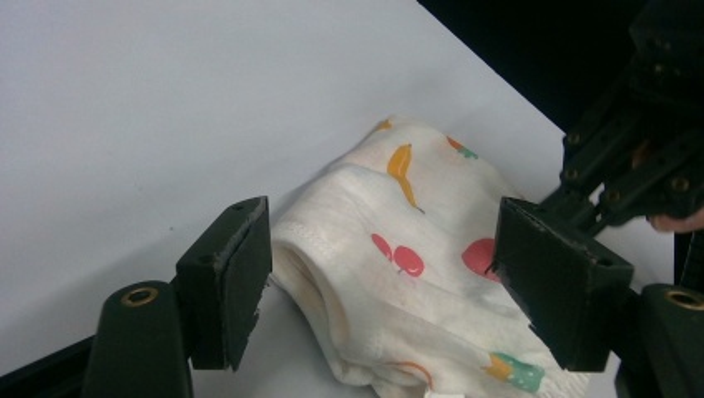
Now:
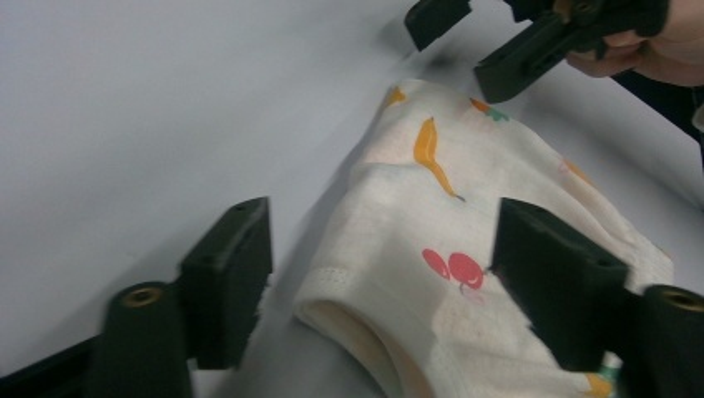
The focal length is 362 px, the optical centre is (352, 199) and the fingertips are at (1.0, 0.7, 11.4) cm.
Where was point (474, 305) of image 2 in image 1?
[404, 284]
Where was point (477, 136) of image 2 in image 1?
[448, 168]
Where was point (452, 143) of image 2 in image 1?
[424, 168]
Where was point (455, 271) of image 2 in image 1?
[399, 259]
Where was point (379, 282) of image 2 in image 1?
[327, 240]
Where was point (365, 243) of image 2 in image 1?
[322, 211]
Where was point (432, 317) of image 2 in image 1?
[365, 277]
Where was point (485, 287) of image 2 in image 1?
[423, 277]
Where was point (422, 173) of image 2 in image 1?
[390, 181]
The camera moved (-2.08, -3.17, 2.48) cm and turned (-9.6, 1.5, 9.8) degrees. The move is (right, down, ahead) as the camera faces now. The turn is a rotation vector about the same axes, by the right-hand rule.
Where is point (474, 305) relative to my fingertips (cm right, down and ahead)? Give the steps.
Match in image 1: (404, 284)
Lens distortion: small
Without the rotation = (404, 284) rotated by (9.6, -1.5, -9.8) degrees = (402, 213)
Disparity in y = 213 - 305 = -92 px
Pixels from centre = 213 - 199 = 14 px
Depth = (focal length · move down - pixels from centre · move ahead) / disparity = (362 · (-3.17) - 14 · 2.48) / (-92) = (-1147.54 - 34.72) / (-92) = -1182.26 / (-92) = 12.9 cm
Right of the camera = (x - centre x) · depth / focal length = (474 - 352) · 12.9 / 362 = 4.3 cm
Down from the camera = (y - centre y) · depth / focal length = (305 - 199) · 12.9 / 362 = 3.8 cm
Offset = (right, down, depth) - fingertips = (4.3, 3.8, 12.9) - (1.0, 0.7, 11.4) = (3.3, 3.1, 1.5) cm
Between the fingers? no
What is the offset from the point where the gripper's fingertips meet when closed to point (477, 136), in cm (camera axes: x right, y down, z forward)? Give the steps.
Match in image 1: (448, 168)
Lens distortion: small
Without the rotation = (448, 168) rotated by (9.6, -1.5, -9.8) degrees = (429, 90)
Disparity in x = 429 - 477 = -48 px
Pixels from centre = 429 - 352 = 77 px
Depth = (focal length · move right - pixels from centre · move ahead) / disparity = (362 · (-2.08) - 77 · 2.48) / (-48) = (-752.96 - 190.96) / (-48) = -943.92 / (-48) = 19.7 cm
Right of the camera = (x - centre x) · depth / focal length = (477 - 352) · 19.7 / 362 = 6.8 cm
Down from the camera = (y - centre y) · depth / focal length = (136 - 199) · 19.7 / 362 = -3.4 cm
Offset = (right, down, depth) - fingertips = (6.8, -3.4, 19.7) - (1.0, 0.7, 11.4) = (5.8, -4.1, 8.3) cm
Between the fingers? no
